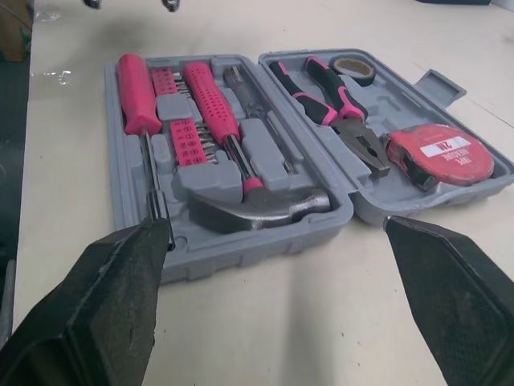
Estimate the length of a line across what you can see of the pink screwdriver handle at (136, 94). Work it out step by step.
True span ≈ 2.2 cm
Edges: (121, 97), (153, 92)
Span in pixels = sqrt((153 - 121)^2 + (97 - 92)^2) = 32 px
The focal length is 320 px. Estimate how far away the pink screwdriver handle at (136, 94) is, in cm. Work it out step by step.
Depth = focal length * true span / span in pixels = 320 * 2.2 / 32 = 22.0 cm
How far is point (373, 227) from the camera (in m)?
0.19
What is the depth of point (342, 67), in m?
0.30
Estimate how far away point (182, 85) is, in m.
0.25
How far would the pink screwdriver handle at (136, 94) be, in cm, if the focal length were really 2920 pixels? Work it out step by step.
Depth = focal length * true span / span in pixels = 2920 * 2.2 / 32 = 200.8 cm
